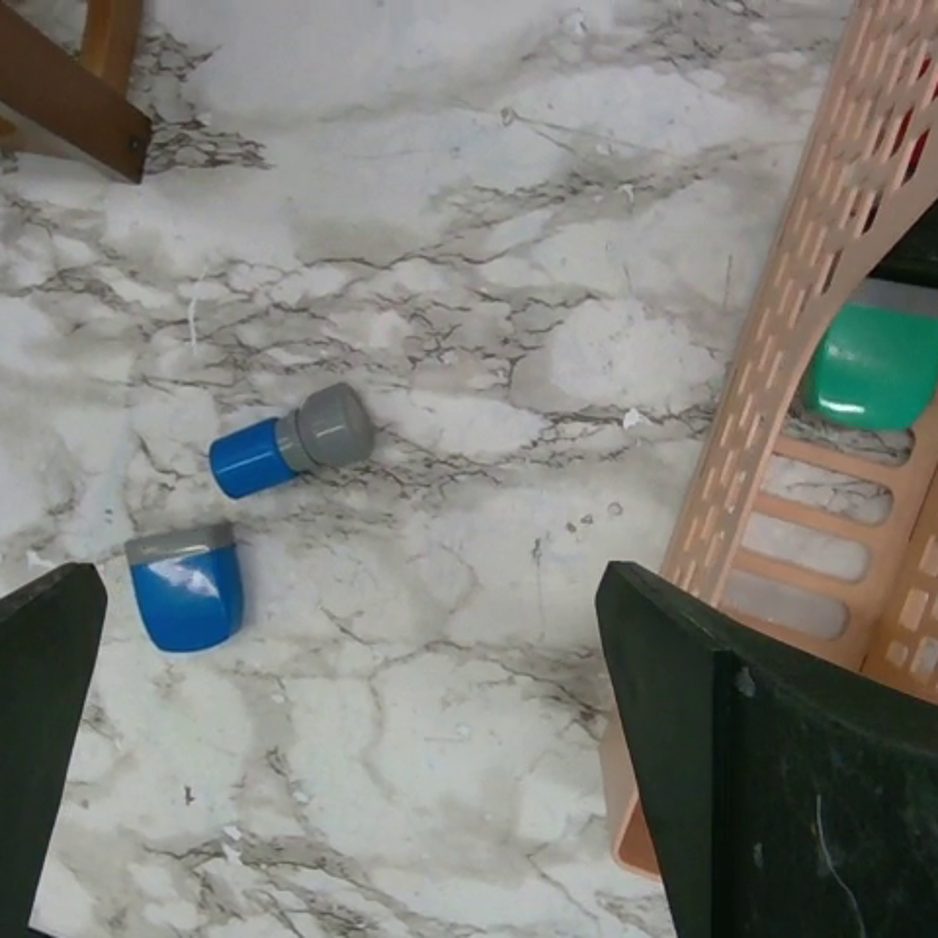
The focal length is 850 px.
### After a horizontal flip of this photo, the blue cap located at <184, 561> would be on which side of the gripper: left or right?
right

### Assuming x increases rightward, does the blue cap located at <184, 561> have a smaller x-coordinate than the image's centre pixel?
yes

